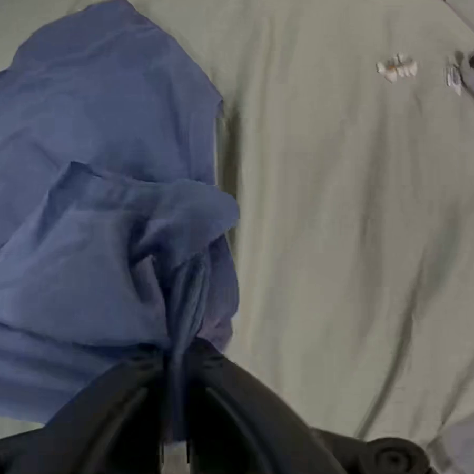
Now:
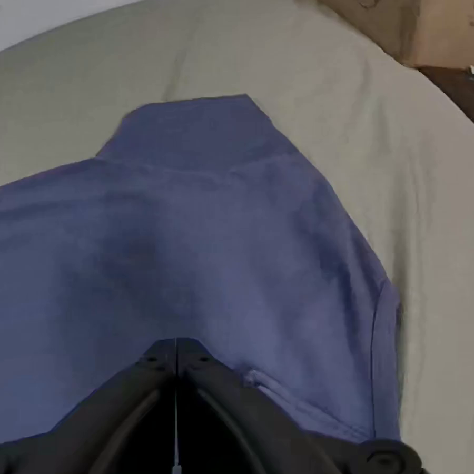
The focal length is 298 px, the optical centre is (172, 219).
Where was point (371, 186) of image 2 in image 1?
[225, 40]
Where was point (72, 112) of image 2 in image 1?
out of view
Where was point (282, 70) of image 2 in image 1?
out of view
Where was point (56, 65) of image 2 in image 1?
out of view
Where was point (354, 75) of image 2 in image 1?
out of view
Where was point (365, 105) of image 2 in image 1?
out of view
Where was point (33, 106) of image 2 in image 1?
out of view
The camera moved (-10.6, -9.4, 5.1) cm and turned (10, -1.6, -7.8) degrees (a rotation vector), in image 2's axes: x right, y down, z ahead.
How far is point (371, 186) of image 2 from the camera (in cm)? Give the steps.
Same point in image 1: (225, 40)
Lens distortion: too large to triangulate
Depth by eye: about 24.3 cm
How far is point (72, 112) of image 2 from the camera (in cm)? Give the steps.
Same point in image 1: out of view, so can't triangulate
Depth by eye: about 41.1 cm
